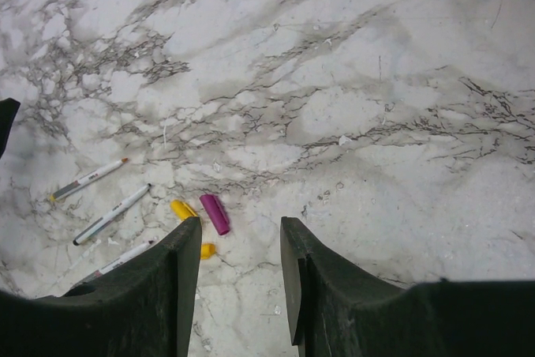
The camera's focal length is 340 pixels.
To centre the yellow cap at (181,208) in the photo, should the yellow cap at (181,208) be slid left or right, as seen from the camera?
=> right
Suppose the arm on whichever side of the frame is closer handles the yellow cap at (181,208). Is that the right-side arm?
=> no
